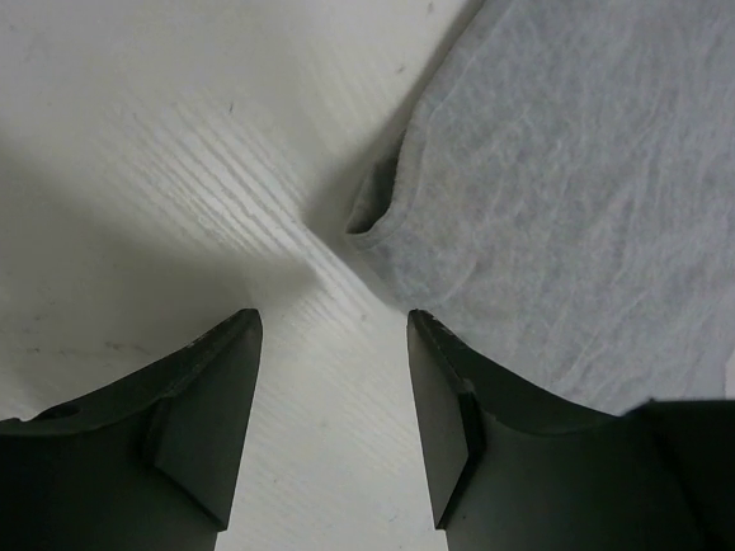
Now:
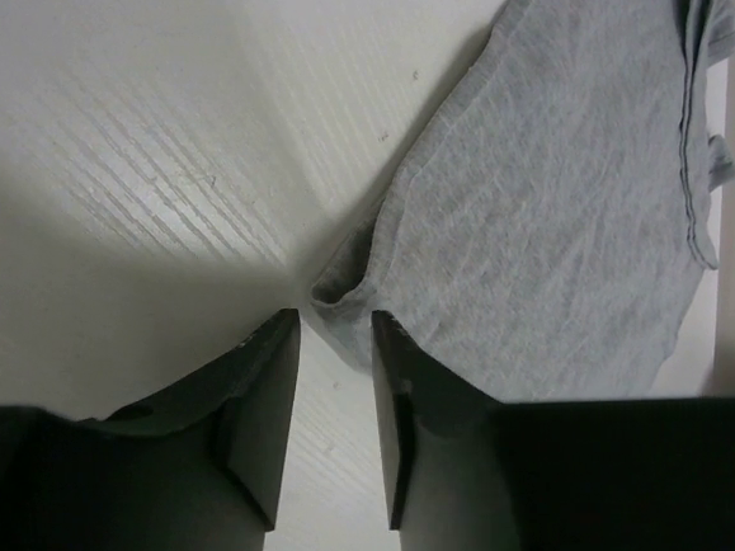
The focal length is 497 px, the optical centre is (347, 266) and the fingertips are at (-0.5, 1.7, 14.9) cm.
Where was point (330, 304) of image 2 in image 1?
[362, 233]
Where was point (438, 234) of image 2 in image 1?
[465, 170]
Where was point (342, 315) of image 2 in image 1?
[376, 246]
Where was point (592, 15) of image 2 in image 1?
out of view
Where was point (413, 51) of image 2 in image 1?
out of view
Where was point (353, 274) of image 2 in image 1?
[380, 200]
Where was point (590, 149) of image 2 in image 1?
[635, 85]
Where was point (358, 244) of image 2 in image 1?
[381, 174]
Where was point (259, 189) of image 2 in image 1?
[276, 117]
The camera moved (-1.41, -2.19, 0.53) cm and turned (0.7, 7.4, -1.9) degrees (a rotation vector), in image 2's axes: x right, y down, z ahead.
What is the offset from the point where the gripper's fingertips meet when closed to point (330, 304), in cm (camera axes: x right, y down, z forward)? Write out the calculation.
In image 1: (362, 233)
Lens distortion: small
With the camera's turn undone = (362, 233) rotated by (-0.7, -7.4, 1.9) degrees = (299, 238)
Parallax in y = 238 - 304 = -66 px
Pixels from centre = 238 - 266 = -28 px
Depth = (focal length * move down - pixels from centre * move ahead) / parallax = (497 * (-2.19) - (-28) * 0.53) / (-66) = (-1088.43 - (-14.84)) / (-66) = -1073.59 / (-66) = 16.3 cm
Right of the camera = (x - centre x) * depth / focal length = (330 - 347) * 16.3 / 497 = -0.6 cm
Down from the camera = (y - centre y) * depth / focal length = (304 - 266) * 16.3 / 497 = 1.2 cm
Offset = (right, down, depth) - fingertips = (-0.6, 1.2, 16.3) - (-0.5, 1.7, 14.9) = (-0.1, -0.5, 1.4) cm
Between the fingers? maybe
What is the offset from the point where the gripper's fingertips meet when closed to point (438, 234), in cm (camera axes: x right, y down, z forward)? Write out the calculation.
In image 1: (465, 170)
Lens distortion: small
With the camera's turn undone = (465, 170) rotated by (-0.7, -7.4, 1.9) degrees = (402, 181)
Parallax in y = 181 - 234 = -53 px
Pixels from centre = 181 - 266 = -85 px
Depth = (focal length * move down - pixels from centre * move ahead) / parallax = (497 * (-2.19) - (-85) * 0.53) / (-53) = (-1088.43 - (-45.05)) / (-53) = -1043.38 / (-53) = 19.7 cm
Right of the camera = (x - centre x) * depth / focal length = (438 - 347) * 19.7 / 497 = 3.6 cm
Down from the camera = (y - centre y) * depth / focal length = (234 - 266) * 19.7 / 497 = -1.3 cm
Offset = (right, down, depth) - fingertips = (3.6, -1.3, 19.7) - (-0.5, 1.7, 14.9) = (4.1, -3.0, 4.8) cm
Between the fingers? no
